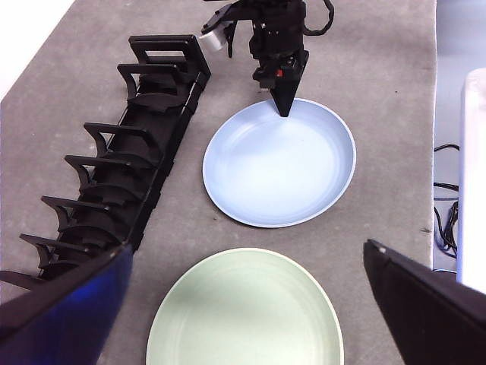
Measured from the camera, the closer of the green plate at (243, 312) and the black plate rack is the green plate.
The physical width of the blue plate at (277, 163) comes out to 201 mm.
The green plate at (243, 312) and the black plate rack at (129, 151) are 288 mm apart.
